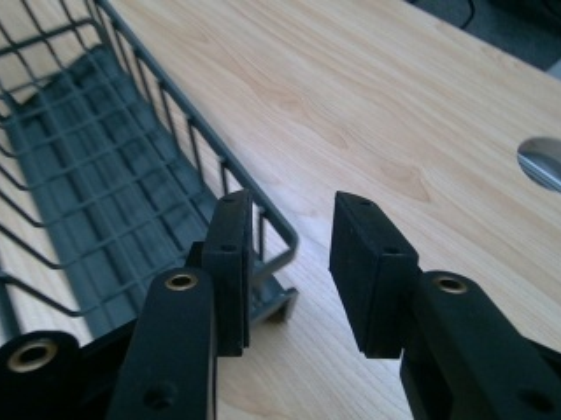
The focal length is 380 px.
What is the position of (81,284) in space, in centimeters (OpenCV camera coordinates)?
(-11.7, 4.4, 21.8)

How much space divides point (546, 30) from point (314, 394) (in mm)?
1643

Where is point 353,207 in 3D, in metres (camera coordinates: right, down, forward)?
(0.018, -0.001, 0.095)

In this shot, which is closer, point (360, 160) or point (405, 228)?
point (405, 228)

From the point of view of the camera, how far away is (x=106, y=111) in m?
0.28

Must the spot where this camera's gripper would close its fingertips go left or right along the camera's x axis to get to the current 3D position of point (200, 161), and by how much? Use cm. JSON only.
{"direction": "left", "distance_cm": 5.4}

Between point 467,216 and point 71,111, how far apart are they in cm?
29.2

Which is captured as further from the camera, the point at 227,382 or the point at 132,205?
the point at 132,205

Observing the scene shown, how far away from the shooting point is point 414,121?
0.951 feet

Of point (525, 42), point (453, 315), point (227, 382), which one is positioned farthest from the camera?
point (525, 42)

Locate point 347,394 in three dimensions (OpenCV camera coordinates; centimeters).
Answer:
(3.4, 9.4, 19.6)

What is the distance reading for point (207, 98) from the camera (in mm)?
297

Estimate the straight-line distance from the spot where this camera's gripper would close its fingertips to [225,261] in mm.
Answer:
40

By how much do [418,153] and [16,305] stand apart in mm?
275

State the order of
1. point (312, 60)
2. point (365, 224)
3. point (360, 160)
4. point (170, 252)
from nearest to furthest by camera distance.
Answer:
point (365, 224), point (170, 252), point (360, 160), point (312, 60)

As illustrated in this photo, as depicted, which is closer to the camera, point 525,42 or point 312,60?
point 312,60

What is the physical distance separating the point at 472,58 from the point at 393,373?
0.27 meters

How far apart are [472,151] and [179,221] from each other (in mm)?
210

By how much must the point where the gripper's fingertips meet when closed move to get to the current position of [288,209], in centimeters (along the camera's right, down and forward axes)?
(0.1, -0.7, 13.6)

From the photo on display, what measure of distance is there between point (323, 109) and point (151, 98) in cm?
12.9

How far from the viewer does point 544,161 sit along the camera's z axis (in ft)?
0.95

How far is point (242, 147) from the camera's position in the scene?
273 millimetres

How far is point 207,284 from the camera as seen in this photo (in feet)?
0.23

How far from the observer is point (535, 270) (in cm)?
23.4

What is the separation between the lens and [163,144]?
265 mm

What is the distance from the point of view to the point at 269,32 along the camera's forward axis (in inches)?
13.29

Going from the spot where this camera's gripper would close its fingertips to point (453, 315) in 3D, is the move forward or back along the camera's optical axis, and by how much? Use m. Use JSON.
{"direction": "back", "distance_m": 0.050}
